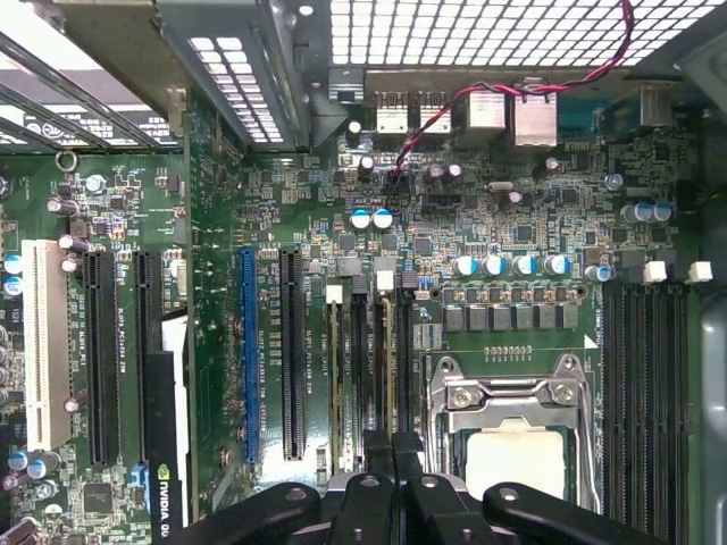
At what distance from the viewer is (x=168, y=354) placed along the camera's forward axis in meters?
0.13

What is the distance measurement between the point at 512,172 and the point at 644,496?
16.0 cm

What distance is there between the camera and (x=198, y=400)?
129 millimetres

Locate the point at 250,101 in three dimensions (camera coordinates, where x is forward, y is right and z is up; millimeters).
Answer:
(139, -35, 55)

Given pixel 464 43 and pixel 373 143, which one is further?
pixel 373 143

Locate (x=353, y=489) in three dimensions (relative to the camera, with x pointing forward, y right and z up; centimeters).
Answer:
(10.0, -0.2, -4.7)

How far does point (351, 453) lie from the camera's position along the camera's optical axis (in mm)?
197

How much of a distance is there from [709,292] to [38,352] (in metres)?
0.29

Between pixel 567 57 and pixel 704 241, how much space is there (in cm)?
11.4

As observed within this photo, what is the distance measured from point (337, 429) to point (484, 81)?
15.4 cm

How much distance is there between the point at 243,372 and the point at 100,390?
2.52 inches

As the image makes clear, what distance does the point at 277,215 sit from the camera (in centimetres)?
19.7

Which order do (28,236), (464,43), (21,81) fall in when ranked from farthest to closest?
(28,236), (464,43), (21,81)

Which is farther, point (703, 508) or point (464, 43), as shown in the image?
point (703, 508)

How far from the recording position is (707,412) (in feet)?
0.67

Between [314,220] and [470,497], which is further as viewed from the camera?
[314,220]

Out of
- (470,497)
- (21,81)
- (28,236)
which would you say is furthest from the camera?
(28,236)

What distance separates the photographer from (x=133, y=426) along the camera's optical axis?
7.69 inches

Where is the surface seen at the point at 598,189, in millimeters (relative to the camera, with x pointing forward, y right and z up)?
(203, 107, 41)

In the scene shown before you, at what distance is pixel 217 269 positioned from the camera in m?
0.15

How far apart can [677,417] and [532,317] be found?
8.3 cm

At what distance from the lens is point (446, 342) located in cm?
20.1

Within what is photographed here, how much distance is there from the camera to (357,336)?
7.75 inches
